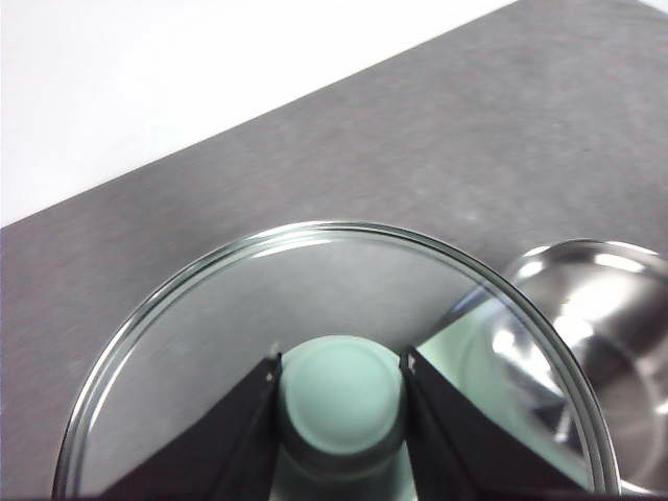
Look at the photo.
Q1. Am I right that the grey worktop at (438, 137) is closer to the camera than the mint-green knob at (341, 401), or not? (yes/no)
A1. No

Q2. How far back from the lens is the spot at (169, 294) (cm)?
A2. 15.9 centimetres

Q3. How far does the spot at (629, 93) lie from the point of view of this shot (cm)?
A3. 63.6 centimetres

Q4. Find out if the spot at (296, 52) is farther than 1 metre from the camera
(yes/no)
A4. No

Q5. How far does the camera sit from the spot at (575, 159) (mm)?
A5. 564 millimetres

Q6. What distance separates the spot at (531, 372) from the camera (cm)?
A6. 14.9 centimetres

